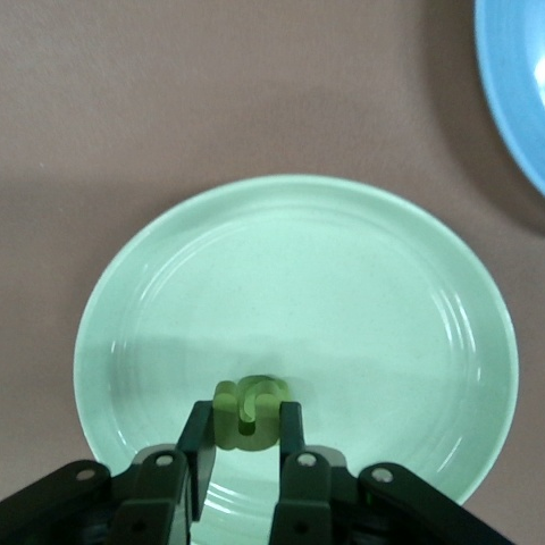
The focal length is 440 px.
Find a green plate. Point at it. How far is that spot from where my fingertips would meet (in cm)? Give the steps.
Where the fingertips would meet: pixel (246, 443), depth ≈ 16.4 cm
Green plate: pixel (324, 284), depth ≈ 20.5 cm
Forward = object depth - fingertip depth = 20.5 - 16.4 = 4.1 cm
Right of the fingertips ≈ 3.4 cm
Down from the fingertips ≈ -5.9 cm
Straight-line distance = √(forward² + right² + down²) = √(4.1² + 3.4² + (-5.9)²) = 7.9 cm
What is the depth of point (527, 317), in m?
0.212
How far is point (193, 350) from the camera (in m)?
0.216
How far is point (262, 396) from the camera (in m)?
0.160
